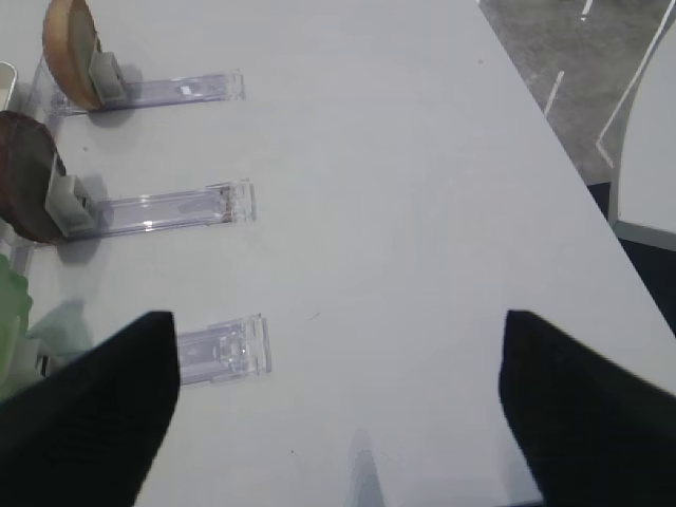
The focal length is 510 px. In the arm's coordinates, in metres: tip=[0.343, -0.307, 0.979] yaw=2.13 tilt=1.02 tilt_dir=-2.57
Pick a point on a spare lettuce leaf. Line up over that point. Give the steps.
Spare lettuce leaf: pixel (10, 302)
Where the gripper would land: (342, 505)
Offset right in the image ≈ -0.191 m
Offset up in the image ≈ 0.097 m
Image right, in the arm's axes = (cos(yaw), sin(yaw)) = (cos(2.13), sin(2.13)) = (-0.531, 0.848)
Image up, in the arm's axes = (-sin(yaw), cos(yaw)) = (-0.848, -0.531)
Move = offset right × image right + offset up × image up = -0.191 × (-0.531, 0.848) + 0.097 × (-0.848, -0.531) = (0.019, -0.213) m
Target = tip + move = (0.343, -0.307) + (0.019, -0.213) = (0.362, -0.520) m
Length of the move = √(0.019² + (-0.213)²) = 0.214 m
Already lined up (within 0.02 m)? 0.214 ≥ 0.02, so no
